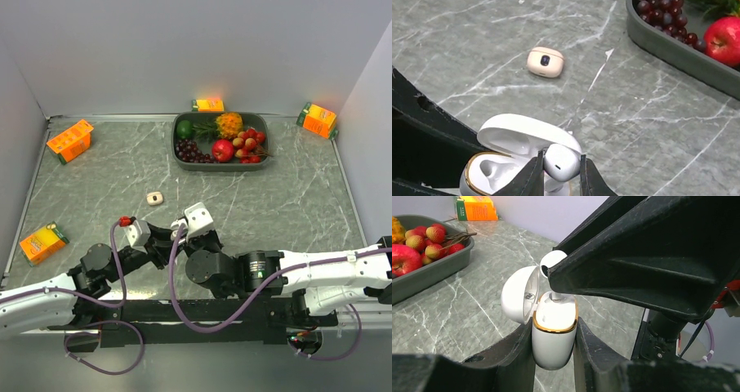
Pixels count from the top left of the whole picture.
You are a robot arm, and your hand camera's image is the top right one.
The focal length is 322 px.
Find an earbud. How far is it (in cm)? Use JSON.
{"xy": [564, 163], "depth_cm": 13.8}
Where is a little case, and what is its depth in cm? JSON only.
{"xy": [546, 62], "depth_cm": 47.2}
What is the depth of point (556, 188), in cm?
15.7
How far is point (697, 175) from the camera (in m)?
0.453
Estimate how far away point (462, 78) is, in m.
0.466
